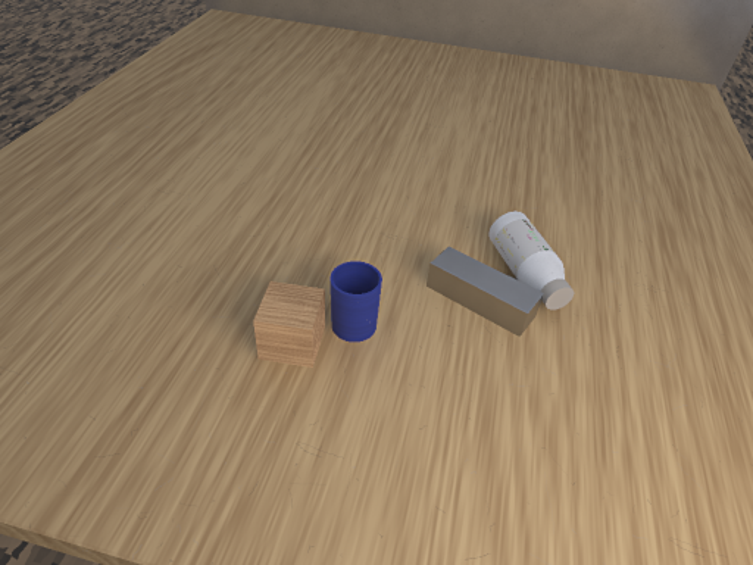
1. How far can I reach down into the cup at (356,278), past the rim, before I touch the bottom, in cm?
5.3 centimeters
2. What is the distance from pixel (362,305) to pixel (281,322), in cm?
7.2 centimeters
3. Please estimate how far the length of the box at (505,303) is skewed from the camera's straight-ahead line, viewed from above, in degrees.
56°
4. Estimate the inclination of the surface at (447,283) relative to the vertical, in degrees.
0°
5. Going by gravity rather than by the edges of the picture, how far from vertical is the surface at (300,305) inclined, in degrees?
90°
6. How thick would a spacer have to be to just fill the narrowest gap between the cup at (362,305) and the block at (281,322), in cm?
0.5 centimeters
